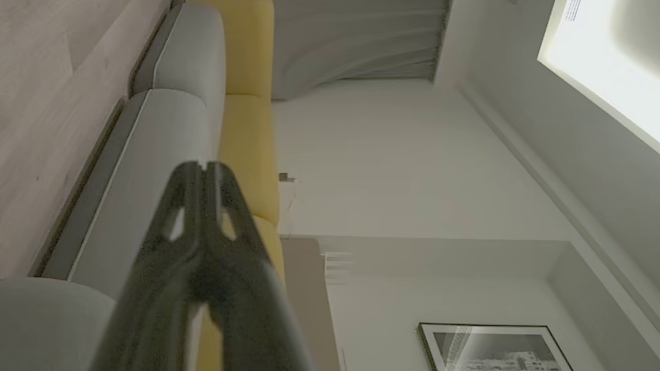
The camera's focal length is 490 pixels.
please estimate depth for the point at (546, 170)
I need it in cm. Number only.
335
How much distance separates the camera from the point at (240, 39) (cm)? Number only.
289
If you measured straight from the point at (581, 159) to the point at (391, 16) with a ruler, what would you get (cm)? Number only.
161
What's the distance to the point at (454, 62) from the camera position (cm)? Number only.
415
